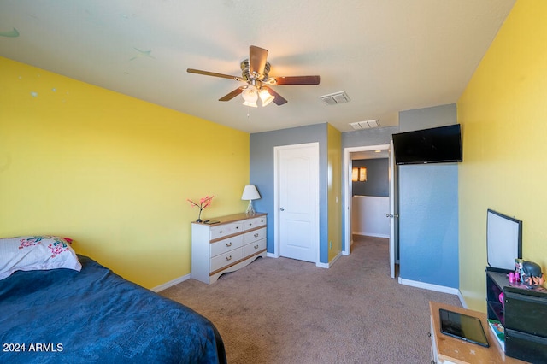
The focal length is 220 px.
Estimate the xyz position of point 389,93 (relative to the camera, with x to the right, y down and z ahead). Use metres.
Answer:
(1.33, -1.02, 2.51)

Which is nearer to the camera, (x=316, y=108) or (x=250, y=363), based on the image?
(x=250, y=363)

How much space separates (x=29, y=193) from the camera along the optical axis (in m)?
1.94

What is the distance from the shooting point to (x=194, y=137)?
341 centimetres

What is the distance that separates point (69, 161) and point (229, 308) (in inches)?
89.5

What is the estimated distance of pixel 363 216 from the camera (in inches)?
237

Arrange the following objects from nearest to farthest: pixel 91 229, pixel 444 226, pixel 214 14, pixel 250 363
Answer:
pixel 214 14, pixel 250 363, pixel 91 229, pixel 444 226

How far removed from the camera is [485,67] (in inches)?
69.8

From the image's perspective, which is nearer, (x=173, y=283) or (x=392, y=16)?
(x=392, y=16)

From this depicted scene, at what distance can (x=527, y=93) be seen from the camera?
118cm

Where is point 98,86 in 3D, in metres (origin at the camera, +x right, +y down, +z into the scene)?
(-1.89, -1.03, 2.37)

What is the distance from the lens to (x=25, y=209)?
75.4 inches

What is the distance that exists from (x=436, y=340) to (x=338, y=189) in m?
3.26

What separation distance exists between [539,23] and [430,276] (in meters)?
2.90

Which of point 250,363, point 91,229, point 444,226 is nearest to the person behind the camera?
point 250,363

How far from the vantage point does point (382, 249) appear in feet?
15.3

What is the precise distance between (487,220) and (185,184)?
3.40 metres

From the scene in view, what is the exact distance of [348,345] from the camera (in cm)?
192

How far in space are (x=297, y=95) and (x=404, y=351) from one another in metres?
2.69

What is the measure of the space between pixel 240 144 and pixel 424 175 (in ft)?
10.1

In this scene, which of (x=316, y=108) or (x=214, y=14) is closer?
(x=214, y=14)

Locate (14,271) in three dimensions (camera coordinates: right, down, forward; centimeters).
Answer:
(-187, 65, 158)

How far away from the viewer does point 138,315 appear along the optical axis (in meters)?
1.25
